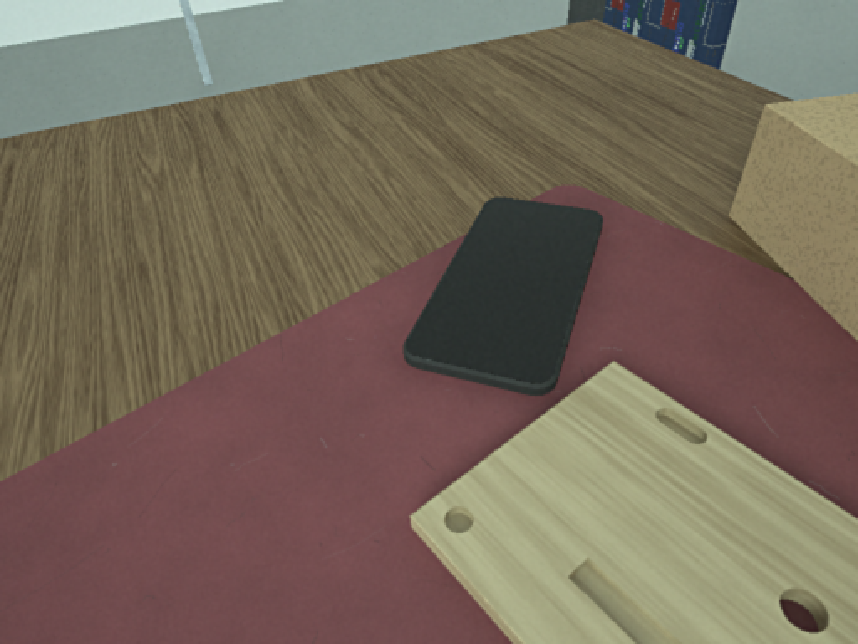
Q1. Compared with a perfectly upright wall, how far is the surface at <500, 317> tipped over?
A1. 90°.

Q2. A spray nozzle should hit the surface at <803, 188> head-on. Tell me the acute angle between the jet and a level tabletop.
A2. 0°.

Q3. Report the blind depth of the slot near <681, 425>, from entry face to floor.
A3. 0.005 m.

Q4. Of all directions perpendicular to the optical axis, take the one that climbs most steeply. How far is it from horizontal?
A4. 48°.

